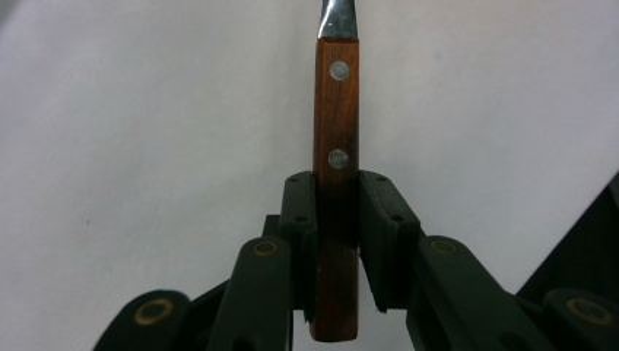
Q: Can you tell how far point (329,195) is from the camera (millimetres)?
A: ~89 millimetres
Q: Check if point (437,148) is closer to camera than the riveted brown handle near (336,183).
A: no
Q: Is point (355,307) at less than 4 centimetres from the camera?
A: no
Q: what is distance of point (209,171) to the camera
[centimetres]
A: ~12.3 centimetres
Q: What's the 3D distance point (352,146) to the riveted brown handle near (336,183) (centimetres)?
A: ~1.1 centimetres
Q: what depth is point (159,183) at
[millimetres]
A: ~122 millimetres
